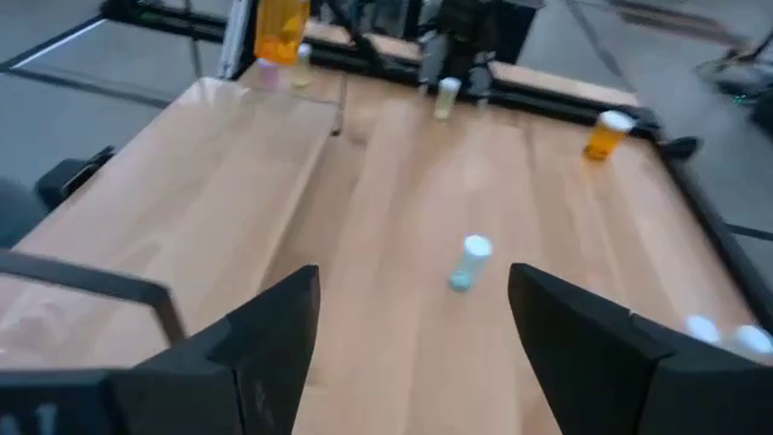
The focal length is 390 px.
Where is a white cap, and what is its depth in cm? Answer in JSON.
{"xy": [616, 120], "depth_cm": 59.8}
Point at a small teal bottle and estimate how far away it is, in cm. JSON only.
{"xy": [463, 278], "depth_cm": 39.9}
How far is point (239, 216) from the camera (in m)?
0.370
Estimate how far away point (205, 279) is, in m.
0.318
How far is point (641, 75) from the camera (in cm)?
332.8
